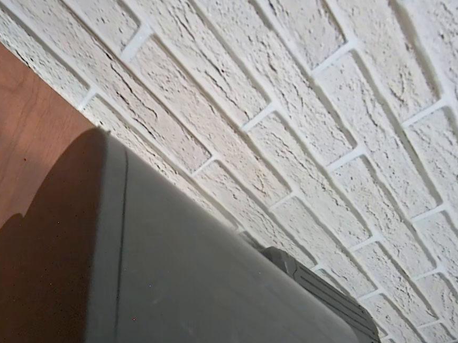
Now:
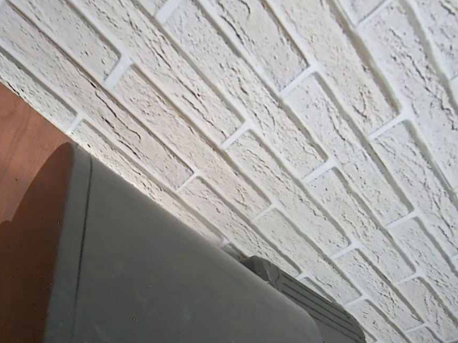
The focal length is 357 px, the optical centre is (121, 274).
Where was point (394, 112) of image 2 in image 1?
[434, 97]
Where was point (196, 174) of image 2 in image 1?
[214, 157]
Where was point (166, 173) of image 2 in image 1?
[182, 155]
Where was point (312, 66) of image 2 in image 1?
[350, 43]
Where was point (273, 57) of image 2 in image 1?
[307, 31]
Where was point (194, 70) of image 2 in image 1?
[219, 43]
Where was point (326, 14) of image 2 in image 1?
out of view
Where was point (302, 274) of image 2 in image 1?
[318, 265]
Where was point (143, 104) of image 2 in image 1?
[161, 80]
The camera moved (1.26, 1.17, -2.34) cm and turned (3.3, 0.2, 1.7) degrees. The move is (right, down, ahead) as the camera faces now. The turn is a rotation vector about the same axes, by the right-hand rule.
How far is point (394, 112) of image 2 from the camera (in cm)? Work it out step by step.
In image 1: (434, 97)
Lens distortion: small, but non-square pixels can throw off triangulation
Depth ≈ 44.8 cm
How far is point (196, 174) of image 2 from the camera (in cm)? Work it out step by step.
In image 1: (214, 157)
Lens distortion: small, but non-square pixels can throw off triangulation
Depth ≈ 53.2 cm
